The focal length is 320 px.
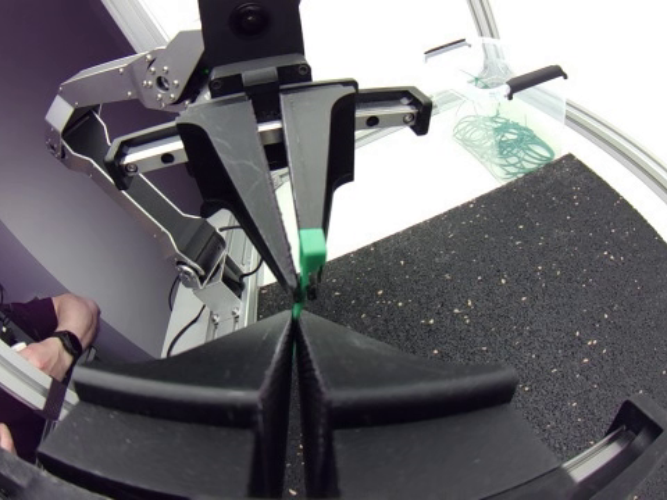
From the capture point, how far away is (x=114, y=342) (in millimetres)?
1278

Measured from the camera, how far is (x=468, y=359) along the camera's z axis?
0.984 feet

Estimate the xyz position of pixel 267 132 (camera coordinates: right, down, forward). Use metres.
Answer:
(-0.029, -0.053, 0.133)

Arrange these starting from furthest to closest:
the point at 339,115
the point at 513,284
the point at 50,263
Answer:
the point at 50,263 → the point at 513,284 → the point at 339,115

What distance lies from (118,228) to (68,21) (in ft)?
5.705

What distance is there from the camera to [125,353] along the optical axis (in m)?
1.343

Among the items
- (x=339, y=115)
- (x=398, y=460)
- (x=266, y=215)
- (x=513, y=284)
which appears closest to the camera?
(x=398, y=460)

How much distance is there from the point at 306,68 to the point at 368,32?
63.4 cm

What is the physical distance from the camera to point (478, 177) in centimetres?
49.5

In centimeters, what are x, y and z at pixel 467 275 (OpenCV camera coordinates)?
(16.8, 3.3, 37.1)

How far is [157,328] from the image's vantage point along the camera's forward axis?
5.050 feet

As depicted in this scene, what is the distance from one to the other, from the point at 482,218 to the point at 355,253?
0.200 metres

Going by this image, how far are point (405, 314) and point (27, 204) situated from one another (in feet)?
5.121

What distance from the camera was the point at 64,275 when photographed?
1041 mm

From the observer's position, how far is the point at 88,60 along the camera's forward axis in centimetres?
144.1

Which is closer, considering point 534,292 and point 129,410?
point 129,410

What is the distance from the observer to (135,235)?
5.282 ft

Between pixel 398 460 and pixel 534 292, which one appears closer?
pixel 398 460

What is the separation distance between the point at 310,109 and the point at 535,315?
1.060 ft

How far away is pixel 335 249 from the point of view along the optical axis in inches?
20.76

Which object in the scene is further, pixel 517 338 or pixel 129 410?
pixel 517 338

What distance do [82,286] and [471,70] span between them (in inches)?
66.14

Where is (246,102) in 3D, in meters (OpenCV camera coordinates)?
(-0.033, -0.058, 0.110)
